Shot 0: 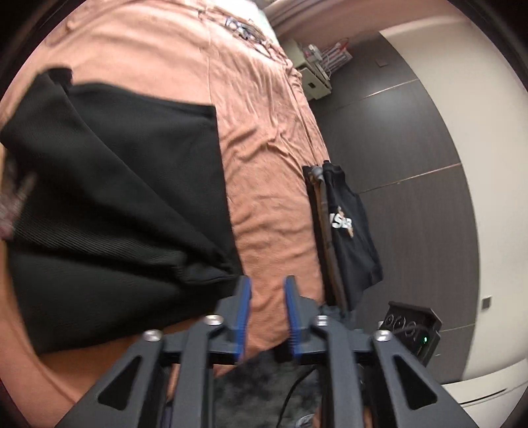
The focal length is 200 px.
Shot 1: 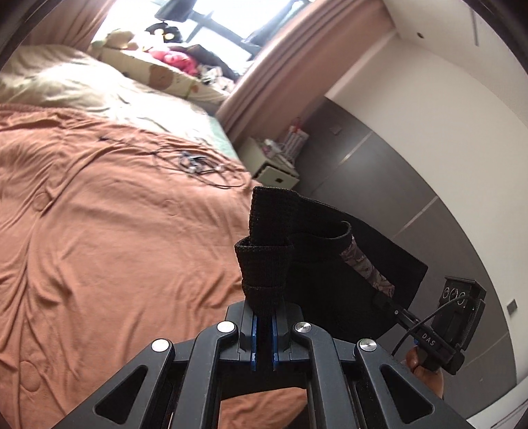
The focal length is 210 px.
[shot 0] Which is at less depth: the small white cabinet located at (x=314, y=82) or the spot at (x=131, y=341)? The spot at (x=131, y=341) is nearer the lens.
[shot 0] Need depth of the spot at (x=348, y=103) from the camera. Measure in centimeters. The spot at (x=348, y=103) sits about 122.2 cm away.
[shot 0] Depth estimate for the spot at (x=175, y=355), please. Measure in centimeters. Its depth is about 6.4 cm.
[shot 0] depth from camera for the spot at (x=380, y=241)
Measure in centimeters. I'd say 121.6 cm.
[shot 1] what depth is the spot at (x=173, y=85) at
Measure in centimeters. The depth is 114.8 cm.
